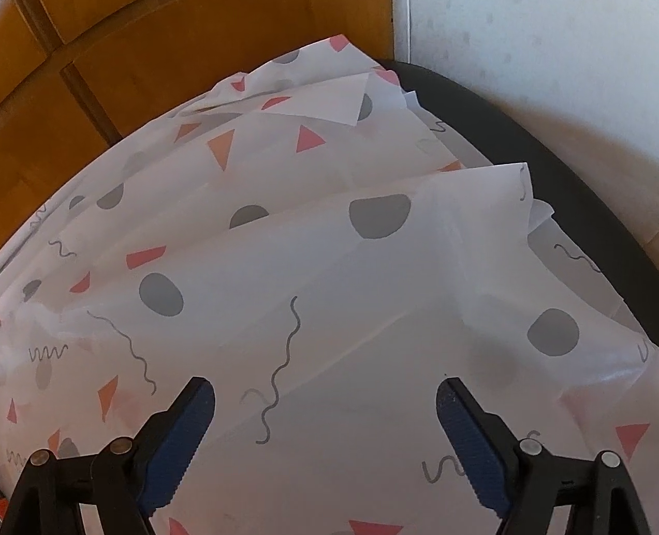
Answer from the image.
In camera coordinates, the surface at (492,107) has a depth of 289 mm.
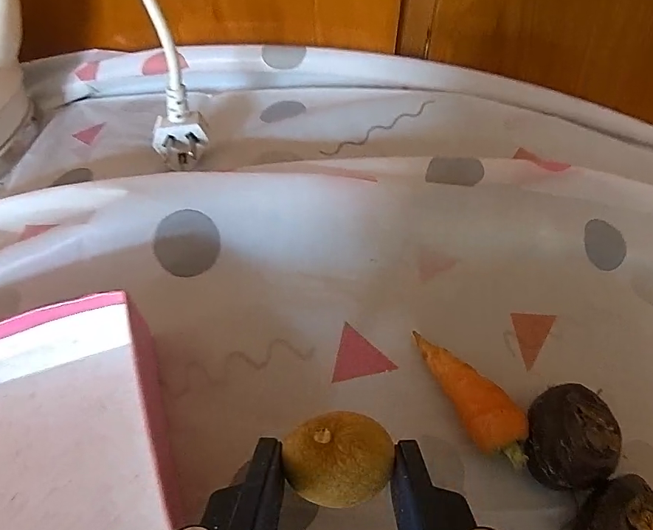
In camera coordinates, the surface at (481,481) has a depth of 148 mm.
